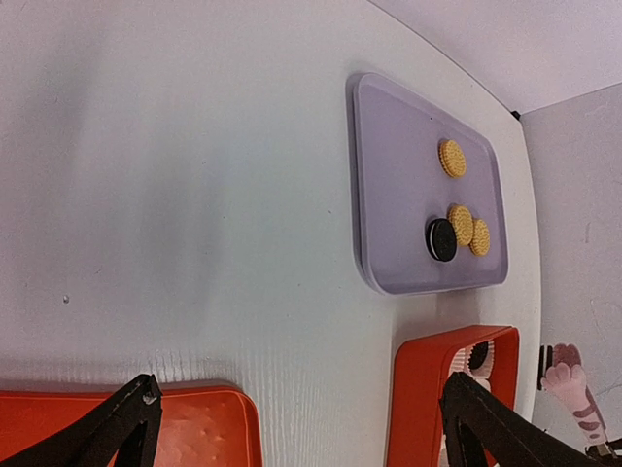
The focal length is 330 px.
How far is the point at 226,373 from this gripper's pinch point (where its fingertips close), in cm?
12.5

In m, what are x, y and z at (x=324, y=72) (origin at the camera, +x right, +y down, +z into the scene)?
(0.021, -0.145, 0.286)

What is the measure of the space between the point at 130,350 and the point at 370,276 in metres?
0.19

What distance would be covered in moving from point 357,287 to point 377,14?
0.34 m

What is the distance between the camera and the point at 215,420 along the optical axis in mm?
188

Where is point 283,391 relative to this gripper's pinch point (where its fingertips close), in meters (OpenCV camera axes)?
(-0.013, 0.066, 0.128)

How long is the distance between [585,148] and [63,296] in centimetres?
86.1

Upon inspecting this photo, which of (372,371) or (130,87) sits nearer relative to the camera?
(130,87)

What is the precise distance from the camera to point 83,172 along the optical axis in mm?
167

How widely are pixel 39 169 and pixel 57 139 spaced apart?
0.02m

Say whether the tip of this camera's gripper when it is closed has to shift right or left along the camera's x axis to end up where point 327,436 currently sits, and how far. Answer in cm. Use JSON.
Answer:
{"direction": "right", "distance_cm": 2.1}

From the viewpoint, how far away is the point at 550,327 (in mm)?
548

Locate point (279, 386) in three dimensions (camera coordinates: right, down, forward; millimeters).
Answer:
(-16, 114, 220)

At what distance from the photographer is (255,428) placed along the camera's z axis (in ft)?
0.65

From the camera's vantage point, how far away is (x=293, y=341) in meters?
0.23

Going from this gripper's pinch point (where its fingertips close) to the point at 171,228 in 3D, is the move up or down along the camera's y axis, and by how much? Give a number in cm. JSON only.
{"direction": "up", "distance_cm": 5.3}

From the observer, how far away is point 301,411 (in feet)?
0.74

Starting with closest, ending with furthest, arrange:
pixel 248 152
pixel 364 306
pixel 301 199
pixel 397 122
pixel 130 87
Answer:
pixel 130 87, pixel 248 152, pixel 301 199, pixel 364 306, pixel 397 122

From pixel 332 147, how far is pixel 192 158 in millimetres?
122

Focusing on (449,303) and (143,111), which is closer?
(143,111)

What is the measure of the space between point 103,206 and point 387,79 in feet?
0.97

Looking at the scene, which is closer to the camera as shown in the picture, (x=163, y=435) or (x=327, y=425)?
(x=163, y=435)

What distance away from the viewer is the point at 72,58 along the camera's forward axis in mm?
165

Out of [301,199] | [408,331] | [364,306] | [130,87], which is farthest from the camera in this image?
[408,331]

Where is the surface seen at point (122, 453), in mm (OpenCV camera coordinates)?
(-54, 68, 74)

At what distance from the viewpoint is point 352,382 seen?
0.26 metres

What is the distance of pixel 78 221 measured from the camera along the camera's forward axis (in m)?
0.16
